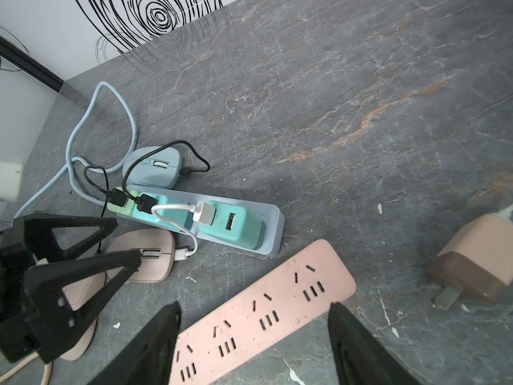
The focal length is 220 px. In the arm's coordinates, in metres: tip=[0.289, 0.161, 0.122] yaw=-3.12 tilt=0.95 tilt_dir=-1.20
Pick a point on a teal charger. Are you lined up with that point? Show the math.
Teal charger: at (235, 226)
Where the gripper would land if lowered vertically: (301, 304)
Gap right in the image ≈ -0.035 m
Gap up in the image ≈ 0.050 m
Image right, in the arm's axes = (cos(yaw), sin(yaw)) = (cos(-3.12), sin(-3.12)) = (-1.000, -0.022)
Image up, in the arm's axes = (-sin(yaw), cos(yaw)) = (0.022, -1.000)
Move = gap right × image right + gap up × image up = -0.035 × (-1.000, -0.022) + 0.050 × (0.022, -1.000) = (0.036, -0.049) m
New position = tip + move = (0.289, 0.161) + (0.036, -0.049) = (0.325, 0.112) m
Length of the move = √(0.036² + (-0.049)²) = 0.061 m
Lined up (within 0.02 m)? 0.061 ≥ 0.02, so no
